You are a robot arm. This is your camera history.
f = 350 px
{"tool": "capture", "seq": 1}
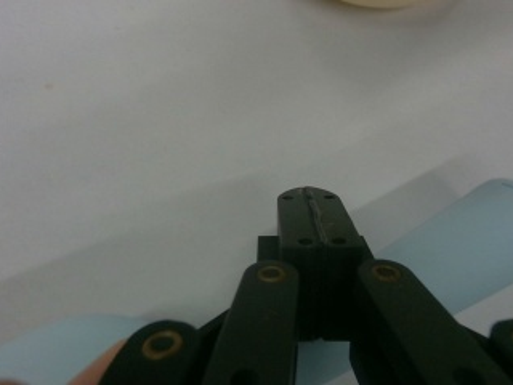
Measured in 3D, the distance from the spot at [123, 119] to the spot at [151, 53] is 29 mm.
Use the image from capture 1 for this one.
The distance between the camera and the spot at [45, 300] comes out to 121 mm.
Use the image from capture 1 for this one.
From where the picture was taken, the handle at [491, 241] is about 125 mm away.
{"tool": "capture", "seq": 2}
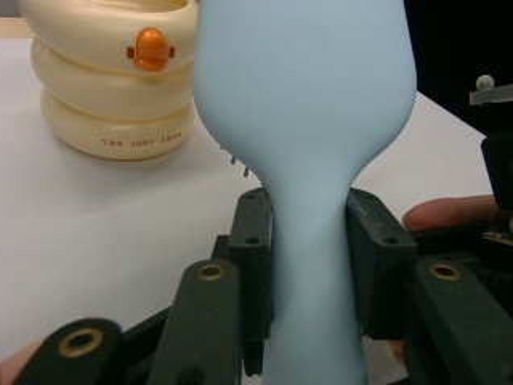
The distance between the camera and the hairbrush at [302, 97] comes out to 88 mm.
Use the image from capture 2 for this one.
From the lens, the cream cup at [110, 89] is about 204 mm away.
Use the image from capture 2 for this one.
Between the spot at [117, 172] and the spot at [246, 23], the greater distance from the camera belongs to the spot at [117, 172].
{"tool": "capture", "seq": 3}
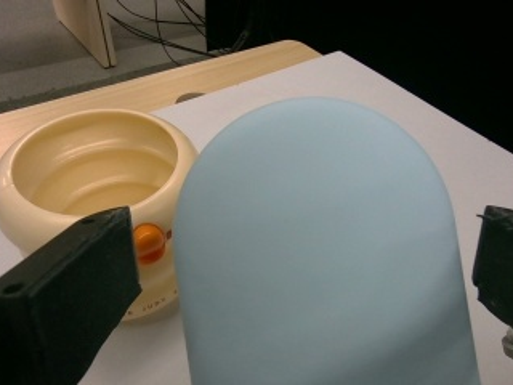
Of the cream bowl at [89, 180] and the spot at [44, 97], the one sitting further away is the spot at [44, 97].
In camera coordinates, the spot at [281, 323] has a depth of 78 mm.
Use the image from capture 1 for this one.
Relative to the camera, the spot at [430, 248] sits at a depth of 122 mm.
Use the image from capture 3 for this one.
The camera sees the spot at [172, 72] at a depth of 482 mm.
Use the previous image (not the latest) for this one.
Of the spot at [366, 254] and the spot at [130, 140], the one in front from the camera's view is the spot at [366, 254].
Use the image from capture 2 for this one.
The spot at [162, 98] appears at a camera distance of 223 mm.
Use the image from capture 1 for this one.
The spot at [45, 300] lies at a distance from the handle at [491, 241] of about 160 mm.
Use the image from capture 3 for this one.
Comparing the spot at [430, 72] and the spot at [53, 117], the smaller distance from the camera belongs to the spot at [53, 117].
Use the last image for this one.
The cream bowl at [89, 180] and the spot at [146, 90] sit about 248 mm from each other.
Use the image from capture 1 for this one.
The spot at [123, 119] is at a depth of 134 mm.
